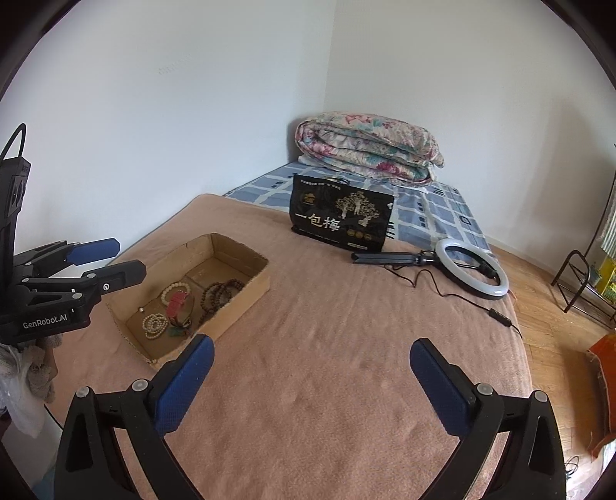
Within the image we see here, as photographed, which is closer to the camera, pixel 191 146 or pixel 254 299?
pixel 254 299

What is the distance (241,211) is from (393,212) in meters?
0.531

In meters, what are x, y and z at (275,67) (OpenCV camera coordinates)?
(-0.150, -0.862, 0.742)

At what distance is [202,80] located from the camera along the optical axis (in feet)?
1.583

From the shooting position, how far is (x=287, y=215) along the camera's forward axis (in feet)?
2.154

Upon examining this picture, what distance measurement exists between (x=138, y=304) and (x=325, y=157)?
41.85 inches

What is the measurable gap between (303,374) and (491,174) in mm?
1717

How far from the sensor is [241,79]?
623 millimetres

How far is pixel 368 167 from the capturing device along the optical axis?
107.7 cm

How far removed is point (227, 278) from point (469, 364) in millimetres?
480

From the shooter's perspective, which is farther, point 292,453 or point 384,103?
point 384,103

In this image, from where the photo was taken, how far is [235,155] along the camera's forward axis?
791 mm

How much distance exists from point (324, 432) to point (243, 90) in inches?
38.62

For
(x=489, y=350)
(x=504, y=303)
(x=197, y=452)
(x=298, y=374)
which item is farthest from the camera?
(x=504, y=303)

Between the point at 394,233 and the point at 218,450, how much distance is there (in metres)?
0.682

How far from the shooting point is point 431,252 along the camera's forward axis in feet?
1.903

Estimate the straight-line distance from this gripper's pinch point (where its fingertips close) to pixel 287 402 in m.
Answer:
0.203

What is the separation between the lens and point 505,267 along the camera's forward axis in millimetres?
1215

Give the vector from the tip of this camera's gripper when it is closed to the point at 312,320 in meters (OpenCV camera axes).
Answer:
(0.003, 0.053, 0.257)

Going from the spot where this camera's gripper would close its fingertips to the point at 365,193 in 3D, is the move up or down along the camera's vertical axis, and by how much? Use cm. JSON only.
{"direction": "up", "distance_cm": 19.3}

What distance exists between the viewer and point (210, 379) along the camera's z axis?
284 mm

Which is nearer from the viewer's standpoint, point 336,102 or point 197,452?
point 197,452

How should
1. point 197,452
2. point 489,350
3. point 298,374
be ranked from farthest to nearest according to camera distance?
point 489,350, point 298,374, point 197,452

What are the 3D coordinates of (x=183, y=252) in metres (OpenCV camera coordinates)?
(-0.246, -0.029, 0.414)

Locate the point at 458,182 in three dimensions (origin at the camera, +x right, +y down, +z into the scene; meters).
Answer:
(1.024, -0.583, 1.326)

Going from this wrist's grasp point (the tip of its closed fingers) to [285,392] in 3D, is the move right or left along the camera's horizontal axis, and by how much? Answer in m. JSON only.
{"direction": "left", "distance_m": 0.033}

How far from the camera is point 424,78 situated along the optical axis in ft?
3.319
